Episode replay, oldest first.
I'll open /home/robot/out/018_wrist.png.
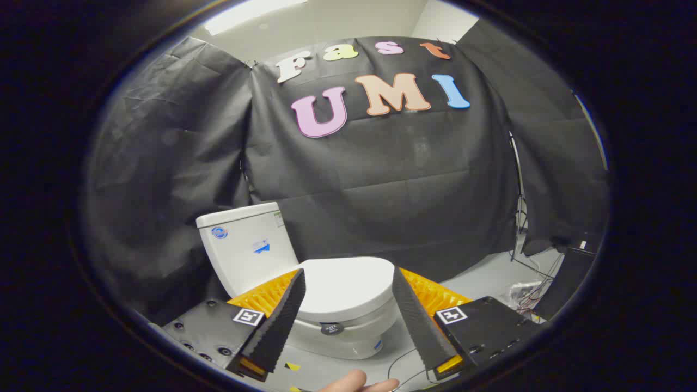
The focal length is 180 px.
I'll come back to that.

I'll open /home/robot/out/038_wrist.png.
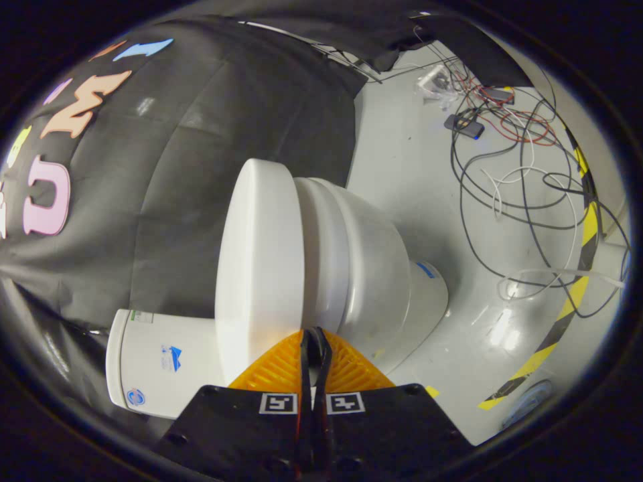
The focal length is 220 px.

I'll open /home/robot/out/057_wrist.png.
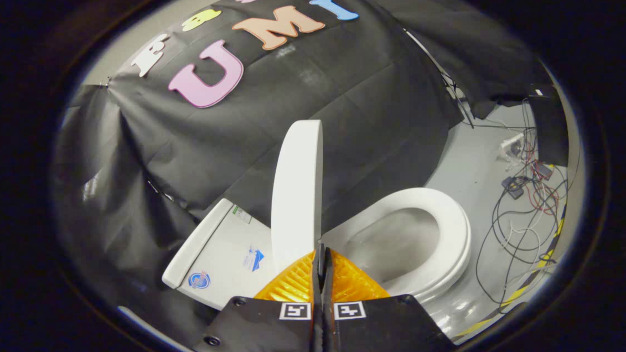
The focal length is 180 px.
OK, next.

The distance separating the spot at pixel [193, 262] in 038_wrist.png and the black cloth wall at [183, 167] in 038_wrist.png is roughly 34 cm.
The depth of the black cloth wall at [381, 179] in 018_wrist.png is 79 cm.
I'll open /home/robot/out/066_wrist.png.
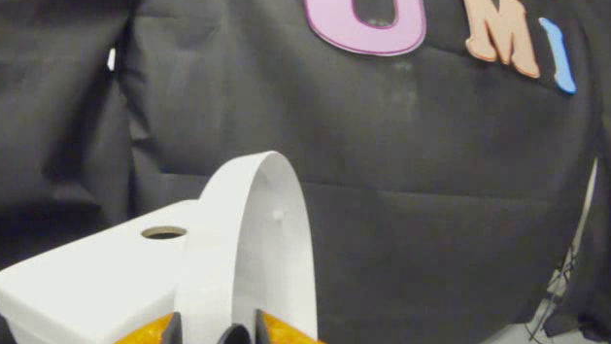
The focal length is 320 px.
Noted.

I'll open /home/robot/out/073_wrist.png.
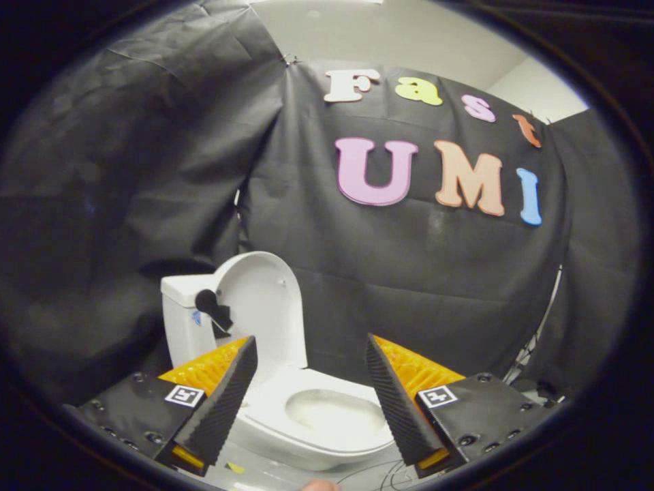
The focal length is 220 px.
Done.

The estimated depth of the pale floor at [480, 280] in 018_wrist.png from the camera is 68 cm.
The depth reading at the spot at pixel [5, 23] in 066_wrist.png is 21 cm.
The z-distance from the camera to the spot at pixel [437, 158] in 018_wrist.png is 75 cm.
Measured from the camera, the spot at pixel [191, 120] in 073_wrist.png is 50 cm away.
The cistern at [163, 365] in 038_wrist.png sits 29 cm from the camera.
